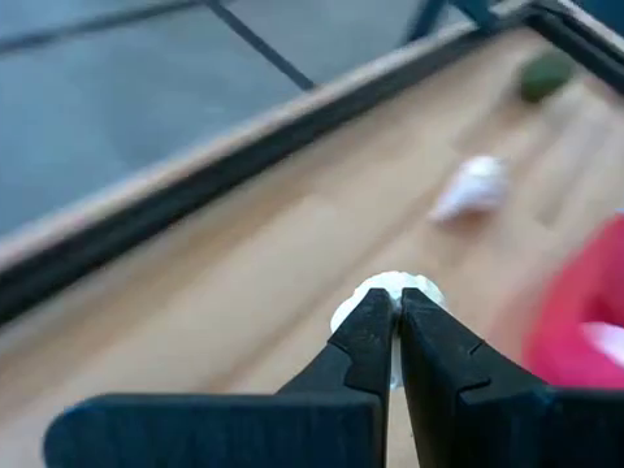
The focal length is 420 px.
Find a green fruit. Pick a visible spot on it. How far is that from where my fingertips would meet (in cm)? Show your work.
Where the fingertips would meet: at (396, 311), depth ~ 11.0 cm
Green fruit: at (546, 72), depth ~ 44.8 cm
Ahead = object depth - fingertip depth = 44.8 - 11.0 = 33.8 cm
Right of the fingertips ~ 19.2 cm
Down from the fingertips ~ -19.6 cm
Distance = sqrt(ahead**2 + right**2 + down**2) = sqrt(33.8**2 + 19.2**2 + (-19.6)**2) = 43.5 cm
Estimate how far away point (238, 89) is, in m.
1.594
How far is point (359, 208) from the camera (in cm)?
30.8
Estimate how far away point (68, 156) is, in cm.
121.6
